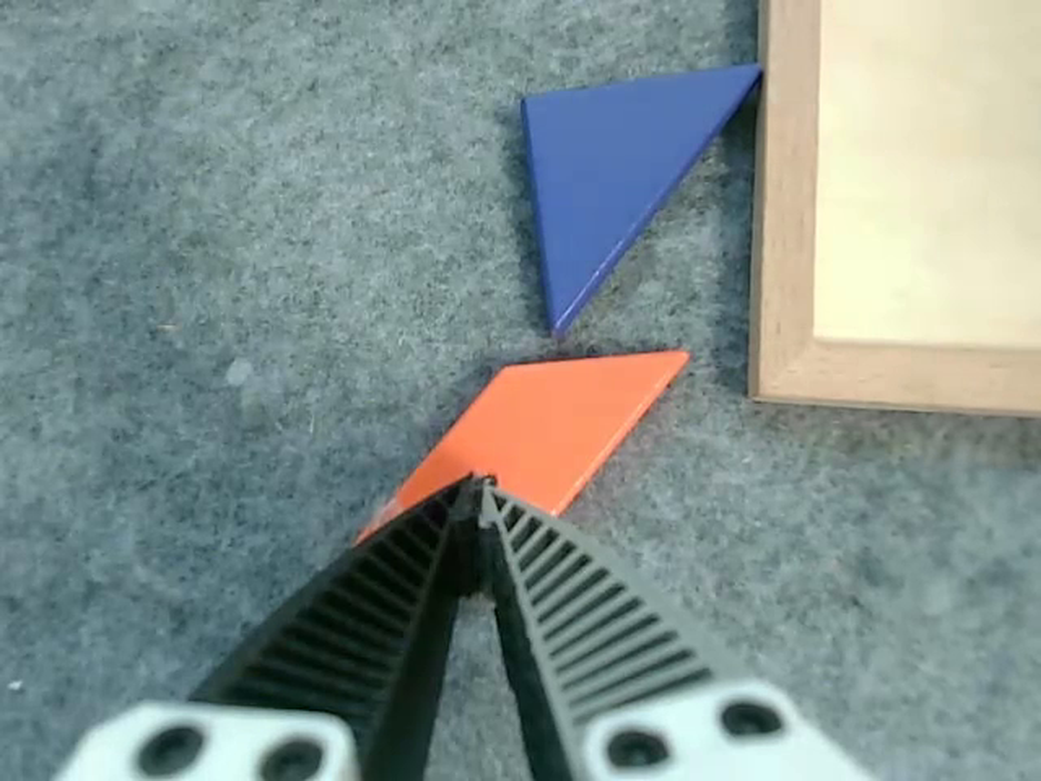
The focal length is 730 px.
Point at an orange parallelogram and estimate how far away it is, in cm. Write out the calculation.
Position in the image: (560, 425)
Opposite edges: (472, 403), (578, 492)
Apparent size = √((578 − 472)² + (492 − 403)²) = 138 px
Actual size ≈ 2.5 cm
Depth = focal length × actual size ÷ apparent size = 730 × 2.5 ÷ 138 = 13.2 cm
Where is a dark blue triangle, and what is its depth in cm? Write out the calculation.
Position in the image: (617, 163)
Opposite edges: (526, 98), (660, 203)
Apparent size = √((660 − 526)² + (203 − 98)²) = 170 px
Actual size ≈ 3.3 cm
Depth = focal length × actual size ÷ apparent size = 730 × 3.3 ÷ 170 = 14.2 cm
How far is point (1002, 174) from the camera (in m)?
0.138
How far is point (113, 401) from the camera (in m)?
0.150
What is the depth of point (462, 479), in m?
0.126
